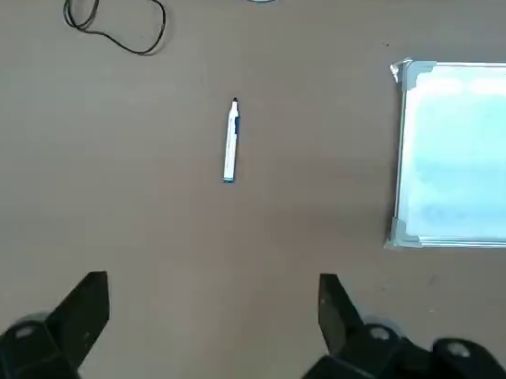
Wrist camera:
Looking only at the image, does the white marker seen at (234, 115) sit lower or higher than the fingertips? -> higher
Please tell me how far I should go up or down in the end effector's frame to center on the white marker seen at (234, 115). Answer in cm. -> up: 7.2 centimetres
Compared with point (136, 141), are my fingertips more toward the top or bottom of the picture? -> bottom
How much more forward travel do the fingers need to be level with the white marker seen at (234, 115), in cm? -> 43.2 centimetres
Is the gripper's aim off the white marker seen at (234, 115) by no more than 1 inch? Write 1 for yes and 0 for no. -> 0
